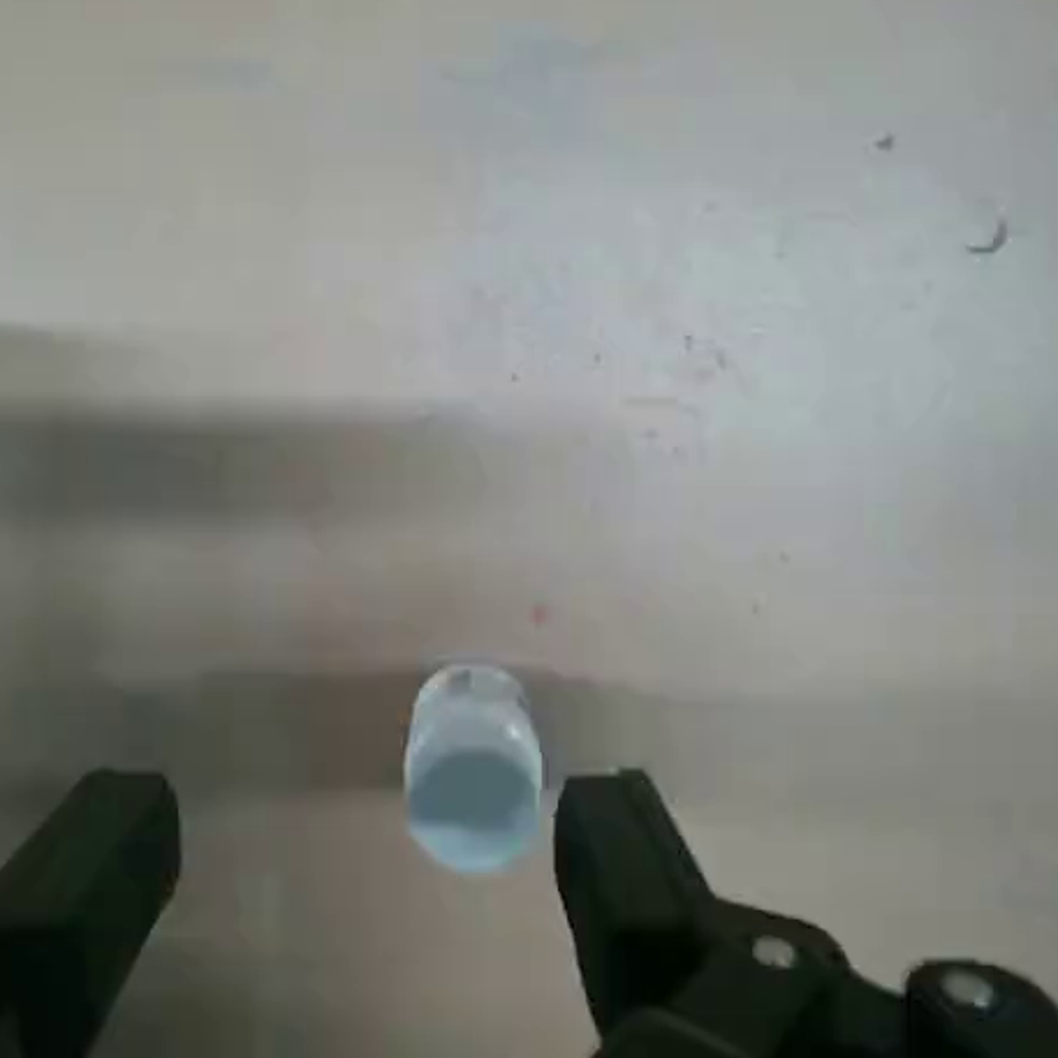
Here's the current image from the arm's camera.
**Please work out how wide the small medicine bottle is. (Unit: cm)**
2.9 cm

